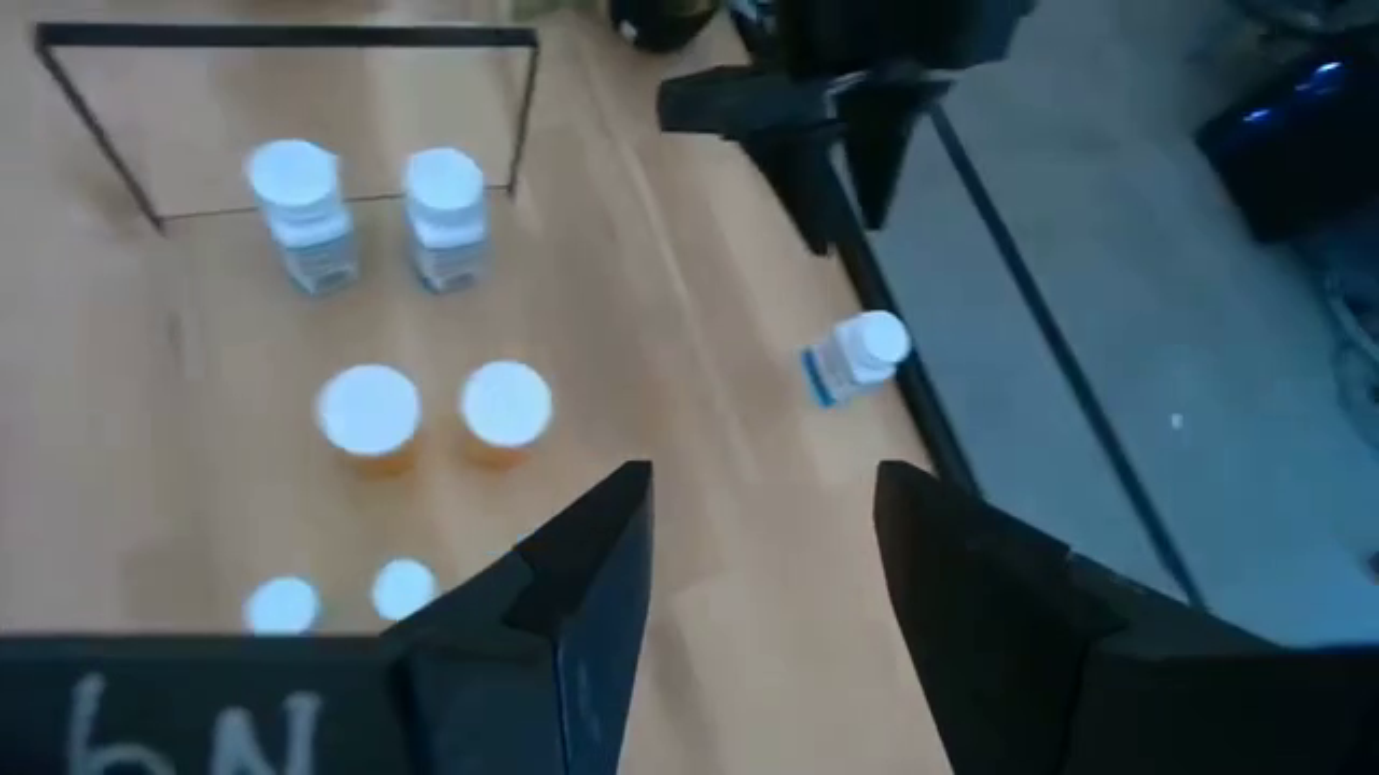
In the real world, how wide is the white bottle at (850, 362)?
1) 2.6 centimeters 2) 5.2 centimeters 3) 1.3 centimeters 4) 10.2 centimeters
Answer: 2) 5.2 centimeters
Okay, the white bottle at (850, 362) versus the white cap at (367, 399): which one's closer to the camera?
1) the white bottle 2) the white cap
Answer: 2) the white cap
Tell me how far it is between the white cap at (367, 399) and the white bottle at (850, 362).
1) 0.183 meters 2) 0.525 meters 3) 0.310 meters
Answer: 3) 0.310 meters
